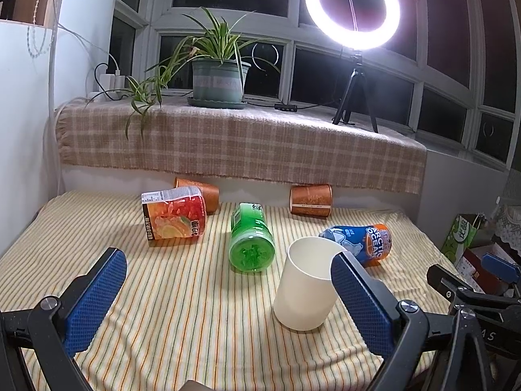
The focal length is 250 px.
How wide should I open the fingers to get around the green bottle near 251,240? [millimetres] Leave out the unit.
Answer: 57
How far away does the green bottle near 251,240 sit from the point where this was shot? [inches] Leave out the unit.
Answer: 12.7
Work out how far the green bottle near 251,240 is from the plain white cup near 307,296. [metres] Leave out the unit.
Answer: 0.118
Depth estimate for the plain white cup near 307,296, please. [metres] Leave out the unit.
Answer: 0.222
